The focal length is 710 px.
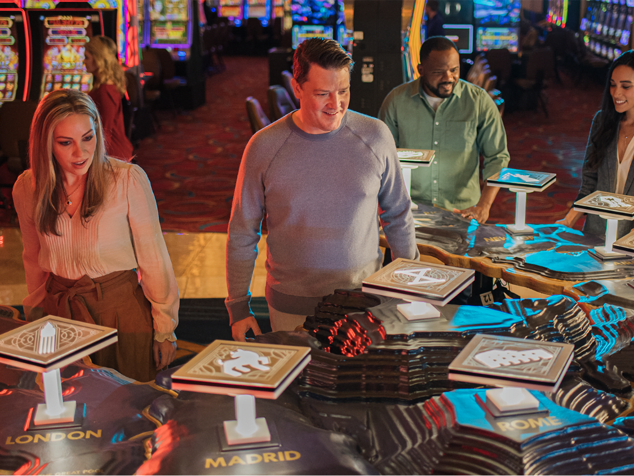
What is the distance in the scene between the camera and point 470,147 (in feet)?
11.5

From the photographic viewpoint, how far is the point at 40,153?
2.26 meters

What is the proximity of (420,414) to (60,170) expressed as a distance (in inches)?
55.9

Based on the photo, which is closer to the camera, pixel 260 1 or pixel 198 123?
pixel 198 123

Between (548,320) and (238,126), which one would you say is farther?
(238,126)

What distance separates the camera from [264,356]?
1582 millimetres

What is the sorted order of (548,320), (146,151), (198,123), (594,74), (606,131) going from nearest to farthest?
1. (548,320)
2. (606,131)
3. (146,151)
4. (198,123)
5. (594,74)

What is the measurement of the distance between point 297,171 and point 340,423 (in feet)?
2.79

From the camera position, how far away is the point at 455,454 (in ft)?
4.78

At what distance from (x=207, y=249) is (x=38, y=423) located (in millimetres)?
3789

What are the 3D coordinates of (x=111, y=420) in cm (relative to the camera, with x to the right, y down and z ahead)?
(-49, 44, 171)

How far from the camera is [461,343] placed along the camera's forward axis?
1888 millimetres

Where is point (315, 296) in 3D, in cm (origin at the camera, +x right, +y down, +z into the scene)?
(-1, 19, 233)

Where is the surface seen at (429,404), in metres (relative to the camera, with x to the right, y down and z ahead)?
(0.26, 0.39, 1.64)

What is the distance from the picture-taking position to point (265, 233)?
569 centimetres

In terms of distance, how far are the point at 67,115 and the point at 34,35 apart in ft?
17.9

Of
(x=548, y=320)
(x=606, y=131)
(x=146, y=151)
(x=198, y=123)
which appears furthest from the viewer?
(x=198, y=123)

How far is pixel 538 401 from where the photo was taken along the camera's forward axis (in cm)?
156

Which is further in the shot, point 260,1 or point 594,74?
point 260,1

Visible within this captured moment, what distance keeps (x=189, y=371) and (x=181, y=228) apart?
4.52m

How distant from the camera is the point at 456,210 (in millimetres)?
3501

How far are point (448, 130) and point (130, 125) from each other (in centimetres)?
384

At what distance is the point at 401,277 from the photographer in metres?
1.99
